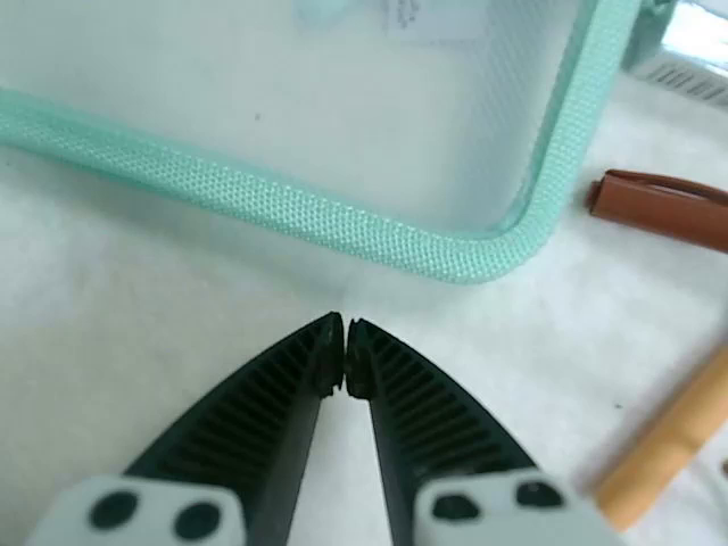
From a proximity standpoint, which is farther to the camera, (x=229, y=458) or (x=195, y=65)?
(x=195, y=65)

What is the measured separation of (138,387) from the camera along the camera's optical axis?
13.9 cm

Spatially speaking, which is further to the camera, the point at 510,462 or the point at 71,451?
the point at 71,451

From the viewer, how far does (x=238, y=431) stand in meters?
0.094

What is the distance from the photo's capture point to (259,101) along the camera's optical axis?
0.479 feet

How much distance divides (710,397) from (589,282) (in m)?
0.042

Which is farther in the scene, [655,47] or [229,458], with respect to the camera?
[655,47]

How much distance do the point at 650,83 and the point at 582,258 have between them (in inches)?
2.16

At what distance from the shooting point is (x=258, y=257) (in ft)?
0.467

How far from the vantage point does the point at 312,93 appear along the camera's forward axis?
0.481 feet

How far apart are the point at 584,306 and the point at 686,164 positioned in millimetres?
51

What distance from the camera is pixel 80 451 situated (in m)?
0.137

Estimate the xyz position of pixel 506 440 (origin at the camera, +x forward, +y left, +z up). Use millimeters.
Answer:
(91, -23, -30)

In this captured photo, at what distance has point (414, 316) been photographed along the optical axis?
142 millimetres

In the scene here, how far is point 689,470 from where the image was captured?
0.140m

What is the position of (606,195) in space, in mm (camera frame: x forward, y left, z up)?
(137, -61, 21)

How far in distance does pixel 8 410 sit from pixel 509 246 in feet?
0.455

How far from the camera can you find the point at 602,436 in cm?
14.0

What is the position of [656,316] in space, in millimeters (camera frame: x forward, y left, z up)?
(144, -78, -12)

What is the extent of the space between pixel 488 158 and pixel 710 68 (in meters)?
0.062

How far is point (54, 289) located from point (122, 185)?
33 mm
